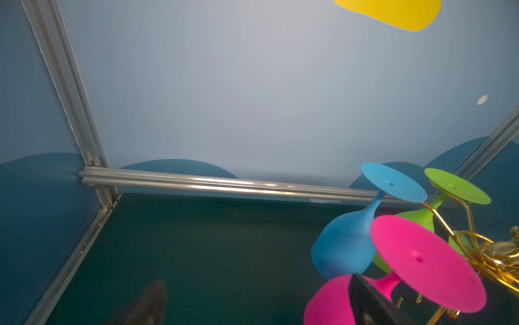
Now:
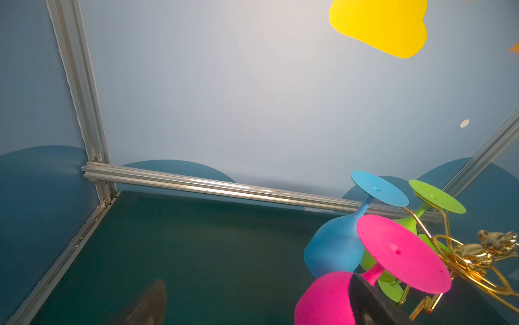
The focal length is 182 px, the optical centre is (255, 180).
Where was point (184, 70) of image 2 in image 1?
[175, 64]
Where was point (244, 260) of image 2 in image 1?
[250, 258]
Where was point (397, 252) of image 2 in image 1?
[418, 259]
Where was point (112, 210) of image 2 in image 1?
[114, 213]
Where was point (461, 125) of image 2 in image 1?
[478, 102]
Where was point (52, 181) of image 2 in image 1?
[50, 189]
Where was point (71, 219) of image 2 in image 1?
[74, 226]
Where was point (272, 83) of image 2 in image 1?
[270, 70]
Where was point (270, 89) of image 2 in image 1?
[269, 77]
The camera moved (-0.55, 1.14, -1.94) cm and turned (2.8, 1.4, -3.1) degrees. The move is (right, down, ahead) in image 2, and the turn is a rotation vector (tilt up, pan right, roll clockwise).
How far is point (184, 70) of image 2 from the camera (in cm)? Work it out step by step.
In image 1: (175, 64)
Lens distortion: small, but non-square pixels can throw off triangulation
Estimated depth ≈ 40.8 cm
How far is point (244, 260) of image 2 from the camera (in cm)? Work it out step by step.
In image 1: (250, 258)
Lens distortion: small, but non-square pixels can throw off triangulation
Estimated depth ≈ 45.8 cm
